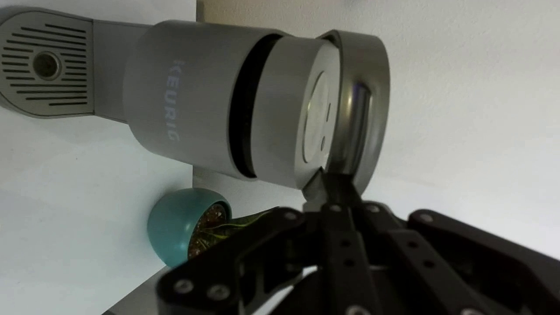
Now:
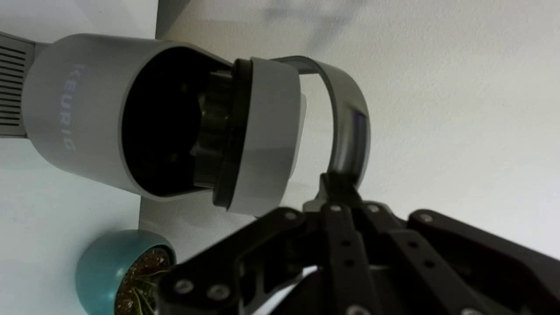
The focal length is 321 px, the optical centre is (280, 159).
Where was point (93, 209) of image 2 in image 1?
[155, 171]
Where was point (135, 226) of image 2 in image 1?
[190, 185]
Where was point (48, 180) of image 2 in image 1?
[116, 148]
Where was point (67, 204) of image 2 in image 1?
[134, 169]
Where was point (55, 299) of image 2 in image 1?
[134, 250]
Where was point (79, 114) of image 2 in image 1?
[184, 108]
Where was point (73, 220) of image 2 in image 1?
[140, 182]
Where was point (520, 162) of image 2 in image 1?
out of view
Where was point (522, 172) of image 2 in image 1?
out of view
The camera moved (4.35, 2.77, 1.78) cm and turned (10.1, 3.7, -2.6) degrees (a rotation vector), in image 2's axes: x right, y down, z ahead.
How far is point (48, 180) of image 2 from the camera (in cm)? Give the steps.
In image 1: (116, 148)
Lens distortion: small
With the camera's turn undone = (116, 148) rotated by (-10.1, -3.7, 2.6) degrees = (87, 197)
Shift in x = 87 - 48 = 39 px
Pixels from centre = 87 - 280 = -193 px
Depth = (focal length * move right - pixels from centre * move ahead) / shift = (321 * 4.35 - (-193) * 1.78) / 39 = (1396.35 - (-343.54)) / 39 = 1739.89 / 39 = 44.6 cm
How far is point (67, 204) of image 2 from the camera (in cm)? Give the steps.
In image 1: (134, 169)
Lens distortion: small
With the camera's turn undone = (134, 169) rotated by (-10.1, -3.7, 2.6) degrees = (103, 220)
Shift in x = 103 - 67 = 36 px
Pixels from centre = 103 - 280 = -177 px
Depth = (focal length * move right - pixels from centre * move ahead) / shift = (321 * 4.35 - (-177) * 1.78) / 36 = (1396.35 - (-315.06)) / 36 = 1711.41 / 36 = 47.5 cm
